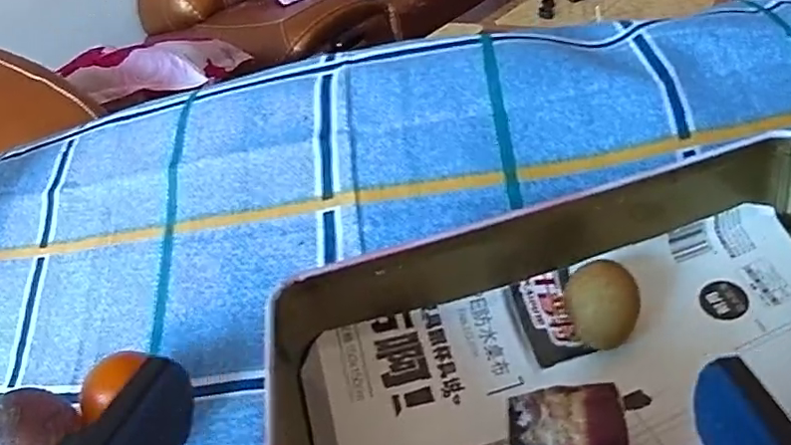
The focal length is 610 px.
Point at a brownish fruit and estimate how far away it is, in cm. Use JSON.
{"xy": [23, 427], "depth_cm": 15.2}
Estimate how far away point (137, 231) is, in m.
0.259
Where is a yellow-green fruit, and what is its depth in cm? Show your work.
Location: (599, 292)
Edges: (571, 319), (637, 289)
Span in pixels = sqrt((637 - 571)**2 + (319 - 289)**2) = 72 px
Real span ~ 2.3 cm
Distance from the camera = focal length * real span / span in pixels = 610 * 2.3 / 72 = 19.5 cm
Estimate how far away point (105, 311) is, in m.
0.238
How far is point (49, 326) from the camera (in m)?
0.235
